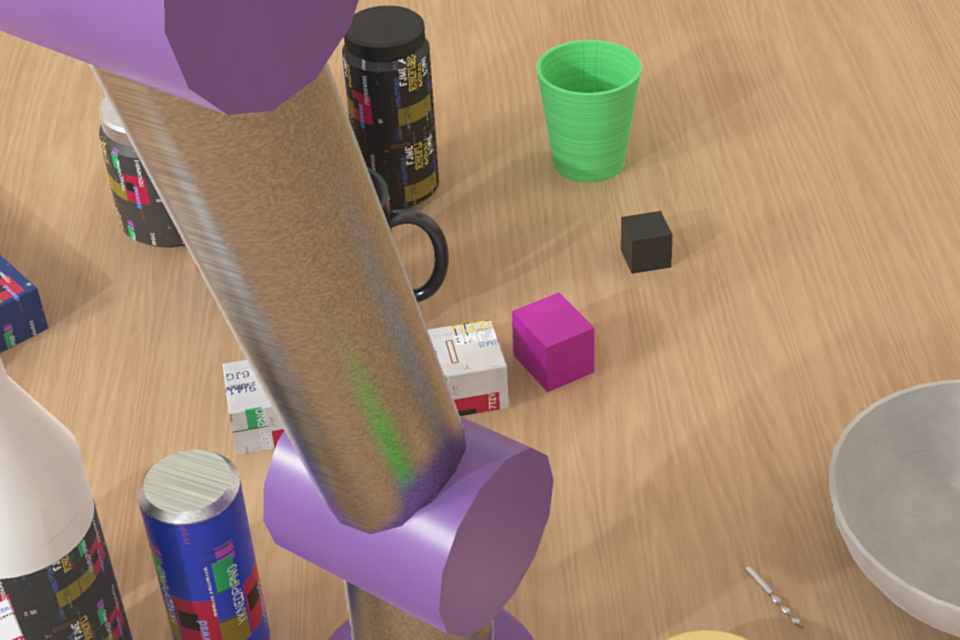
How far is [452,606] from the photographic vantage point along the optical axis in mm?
734

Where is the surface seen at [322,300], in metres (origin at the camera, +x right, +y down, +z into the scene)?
(-0.058, -0.007, 0.599)

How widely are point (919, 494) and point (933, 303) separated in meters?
0.20

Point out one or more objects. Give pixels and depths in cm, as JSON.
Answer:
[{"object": "block", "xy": [646, 242], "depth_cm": 115.4}]

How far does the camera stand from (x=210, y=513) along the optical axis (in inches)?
32.49

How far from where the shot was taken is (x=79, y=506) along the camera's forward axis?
2.564 ft

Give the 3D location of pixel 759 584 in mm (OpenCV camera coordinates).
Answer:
(161, 153, 941)

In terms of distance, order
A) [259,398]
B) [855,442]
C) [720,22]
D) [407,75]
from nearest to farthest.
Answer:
1. [855,442]
2. [259,398]
3. [407,75]
4. [720,22]

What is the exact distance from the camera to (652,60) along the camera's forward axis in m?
1.39

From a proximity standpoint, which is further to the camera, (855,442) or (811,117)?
(811,117)

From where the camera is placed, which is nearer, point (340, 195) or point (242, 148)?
point (242, 148)

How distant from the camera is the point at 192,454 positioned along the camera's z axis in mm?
854

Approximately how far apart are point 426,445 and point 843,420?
17.09 inches

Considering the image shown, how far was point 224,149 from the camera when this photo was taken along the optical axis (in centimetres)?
52.9

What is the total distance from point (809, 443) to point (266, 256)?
547mm

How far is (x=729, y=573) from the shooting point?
95.1 centimetres

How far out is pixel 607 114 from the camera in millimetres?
1211

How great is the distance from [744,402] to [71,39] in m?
0.66
